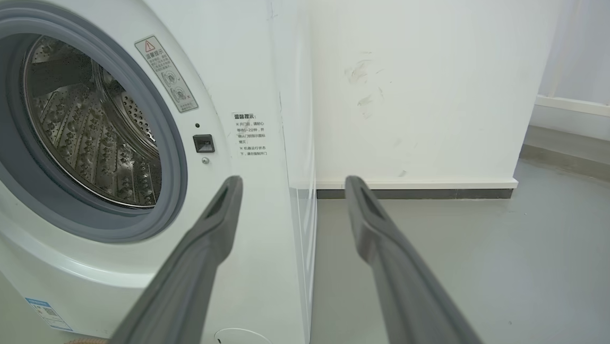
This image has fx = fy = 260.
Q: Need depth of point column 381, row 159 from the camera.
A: 36.8 inches.
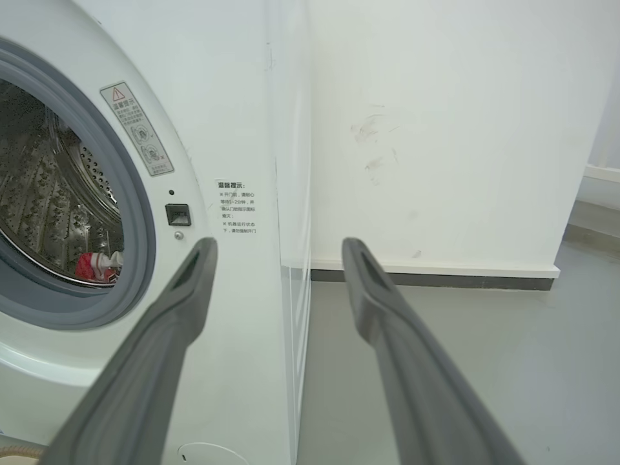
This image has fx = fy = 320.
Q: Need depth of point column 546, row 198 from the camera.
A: 34.1 inches.
